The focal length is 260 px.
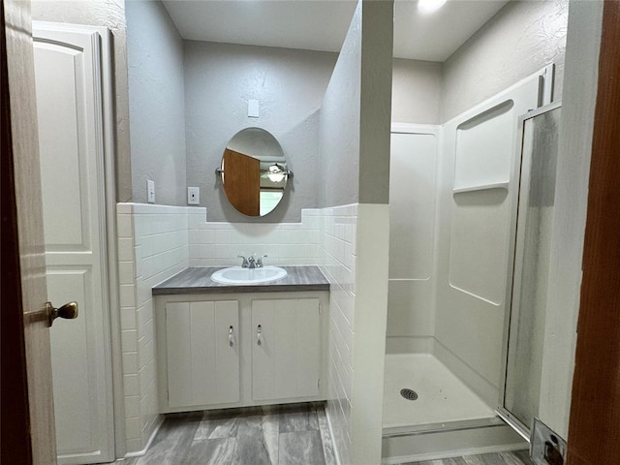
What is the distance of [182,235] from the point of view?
1.86 m

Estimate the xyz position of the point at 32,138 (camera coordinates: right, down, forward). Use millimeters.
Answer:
(-476, -162, 454)

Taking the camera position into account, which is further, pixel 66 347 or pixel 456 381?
pixel 456 381

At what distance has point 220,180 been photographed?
6.56 ft

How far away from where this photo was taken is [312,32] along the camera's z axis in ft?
5.80

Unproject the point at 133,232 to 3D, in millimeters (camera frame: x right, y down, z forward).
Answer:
(-829, -2, 1240)

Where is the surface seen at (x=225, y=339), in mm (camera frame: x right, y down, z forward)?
(-488, 617, 1523)

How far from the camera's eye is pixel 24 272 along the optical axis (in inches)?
16.2

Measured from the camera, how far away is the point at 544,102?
1325 millimetres

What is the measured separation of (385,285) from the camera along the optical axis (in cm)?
106

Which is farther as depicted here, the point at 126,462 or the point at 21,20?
the point at 126,462

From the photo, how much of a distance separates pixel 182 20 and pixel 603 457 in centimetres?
237

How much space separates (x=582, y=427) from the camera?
0.27 metres

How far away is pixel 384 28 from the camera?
0.97 meters

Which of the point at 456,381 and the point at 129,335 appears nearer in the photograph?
the point at 129,335

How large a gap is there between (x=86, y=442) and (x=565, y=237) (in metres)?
1.94

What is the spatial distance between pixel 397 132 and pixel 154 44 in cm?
169

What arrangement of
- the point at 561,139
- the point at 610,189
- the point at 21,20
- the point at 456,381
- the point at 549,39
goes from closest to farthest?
the point at 610,189 → the point at 561,139 → the point at 21,20 → the point at 549,39 → the point at 456,381

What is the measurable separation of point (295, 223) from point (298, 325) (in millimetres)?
805

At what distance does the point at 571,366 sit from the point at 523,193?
4.47ft

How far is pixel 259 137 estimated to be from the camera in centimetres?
199

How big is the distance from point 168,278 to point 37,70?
43.9 inches

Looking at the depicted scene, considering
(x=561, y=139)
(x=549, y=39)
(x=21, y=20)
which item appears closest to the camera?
(x=561, y=139)
